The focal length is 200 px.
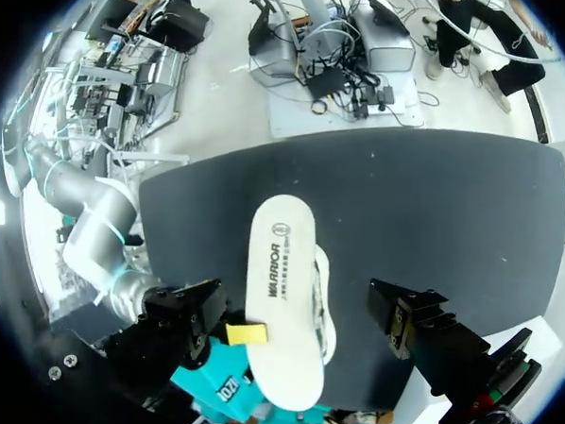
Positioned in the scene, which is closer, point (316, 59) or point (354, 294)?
point (354, 294)

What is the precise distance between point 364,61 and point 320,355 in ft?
3.658

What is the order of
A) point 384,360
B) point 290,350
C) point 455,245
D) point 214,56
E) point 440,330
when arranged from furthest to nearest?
point 214,56 > point 384,360 > point 455,245 > point 290,350 > point 440,330

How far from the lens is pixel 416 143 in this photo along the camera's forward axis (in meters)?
0.227

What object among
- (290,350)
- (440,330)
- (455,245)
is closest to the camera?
(440,330)

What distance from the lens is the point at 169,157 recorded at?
128.9 centimetres

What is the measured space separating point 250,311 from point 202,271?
11.92 inches

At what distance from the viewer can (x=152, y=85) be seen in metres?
1.182

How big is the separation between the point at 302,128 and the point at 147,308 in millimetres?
1030

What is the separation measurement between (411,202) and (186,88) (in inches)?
75.00

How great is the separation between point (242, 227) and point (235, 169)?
4.22 inches

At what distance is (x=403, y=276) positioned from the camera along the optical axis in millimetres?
255

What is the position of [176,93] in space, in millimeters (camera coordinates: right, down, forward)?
(-977, -1070, 1381)

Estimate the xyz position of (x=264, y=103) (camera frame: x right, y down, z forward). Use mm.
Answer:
(-121, -665, 1094)

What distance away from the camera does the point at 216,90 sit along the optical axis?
124.7 cm

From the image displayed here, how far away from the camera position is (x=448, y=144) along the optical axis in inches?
8.04

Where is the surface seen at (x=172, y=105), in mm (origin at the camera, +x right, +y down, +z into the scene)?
(-982, -934, 1379)

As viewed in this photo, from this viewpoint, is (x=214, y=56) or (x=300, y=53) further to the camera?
(x=214, y=56)

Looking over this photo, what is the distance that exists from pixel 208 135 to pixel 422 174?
141.0cm

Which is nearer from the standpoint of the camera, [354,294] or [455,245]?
[455,245]

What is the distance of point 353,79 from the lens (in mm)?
790

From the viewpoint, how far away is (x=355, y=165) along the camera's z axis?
0.269 metres

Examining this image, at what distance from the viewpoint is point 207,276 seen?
432 mm
